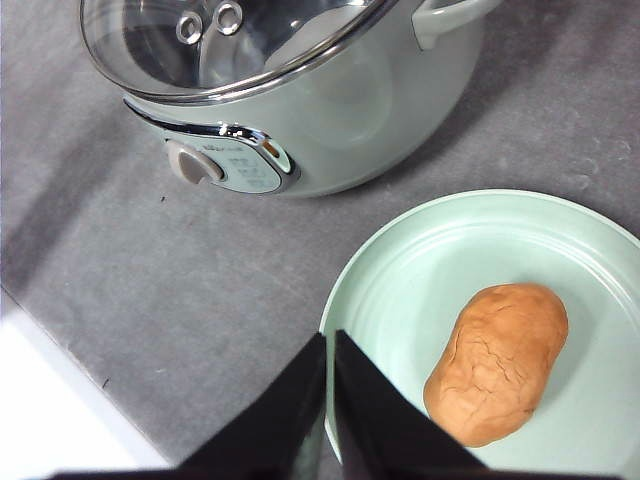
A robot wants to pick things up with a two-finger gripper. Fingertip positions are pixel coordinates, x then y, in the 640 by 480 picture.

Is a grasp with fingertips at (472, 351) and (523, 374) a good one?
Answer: No

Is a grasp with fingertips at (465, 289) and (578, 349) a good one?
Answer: Yes

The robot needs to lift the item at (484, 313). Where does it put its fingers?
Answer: [[436, 327], [568, 398]]

